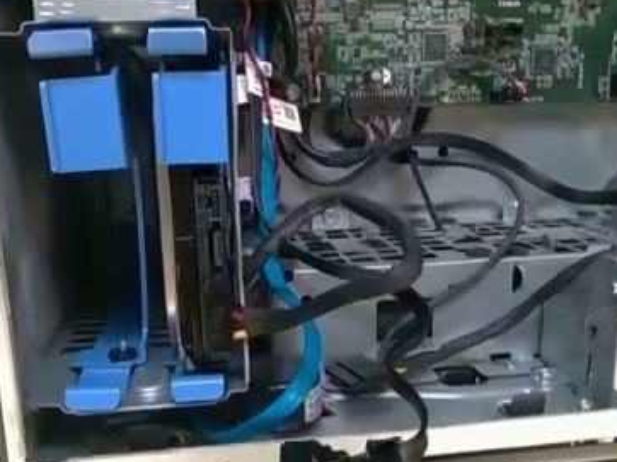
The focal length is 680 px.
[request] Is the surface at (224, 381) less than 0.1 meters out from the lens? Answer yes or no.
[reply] No.
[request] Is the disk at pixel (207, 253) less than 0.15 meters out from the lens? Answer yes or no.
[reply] No.
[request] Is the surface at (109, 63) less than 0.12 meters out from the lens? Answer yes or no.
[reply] No.
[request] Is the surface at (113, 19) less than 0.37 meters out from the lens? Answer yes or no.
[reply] Yes.
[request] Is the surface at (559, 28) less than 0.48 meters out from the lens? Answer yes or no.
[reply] Yes.
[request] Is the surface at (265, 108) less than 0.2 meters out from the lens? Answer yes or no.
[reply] No.
